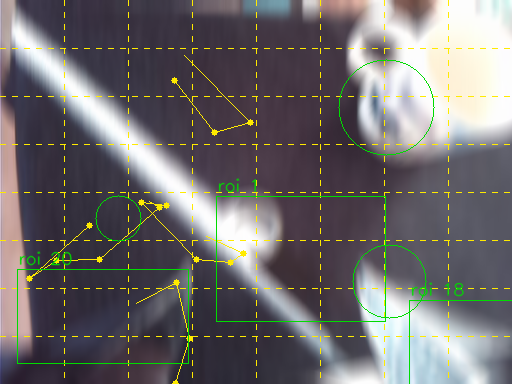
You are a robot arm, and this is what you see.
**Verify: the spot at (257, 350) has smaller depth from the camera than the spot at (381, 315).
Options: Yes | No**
No

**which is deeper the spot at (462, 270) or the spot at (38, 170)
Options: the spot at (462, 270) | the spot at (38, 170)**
the spot at (462, 270)

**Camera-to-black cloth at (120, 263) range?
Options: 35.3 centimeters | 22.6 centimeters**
22.6 centimeters

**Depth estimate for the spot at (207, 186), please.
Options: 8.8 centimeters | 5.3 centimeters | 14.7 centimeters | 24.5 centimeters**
24.5 centimeters

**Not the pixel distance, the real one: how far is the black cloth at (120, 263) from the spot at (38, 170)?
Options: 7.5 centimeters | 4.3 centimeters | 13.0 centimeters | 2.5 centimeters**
7.5 centimeters

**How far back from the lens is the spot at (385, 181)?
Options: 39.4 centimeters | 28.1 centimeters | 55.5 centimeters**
28.1 centimeters

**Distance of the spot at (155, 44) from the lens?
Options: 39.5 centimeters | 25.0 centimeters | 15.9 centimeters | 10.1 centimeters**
25.0 centimeters

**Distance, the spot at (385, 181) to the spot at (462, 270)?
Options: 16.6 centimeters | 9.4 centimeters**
9.4 centimeters

